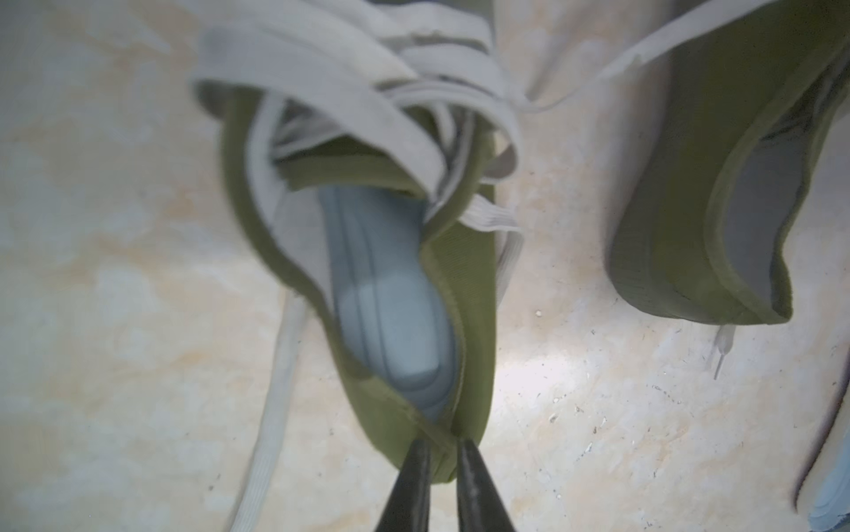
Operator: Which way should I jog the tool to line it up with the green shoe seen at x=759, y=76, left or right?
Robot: Right.
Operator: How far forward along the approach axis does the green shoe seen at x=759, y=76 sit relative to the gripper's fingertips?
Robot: 7.8 cm.
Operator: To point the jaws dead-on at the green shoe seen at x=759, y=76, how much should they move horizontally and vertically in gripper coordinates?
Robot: Right: 13.0 cm and up: 10.3 cm.
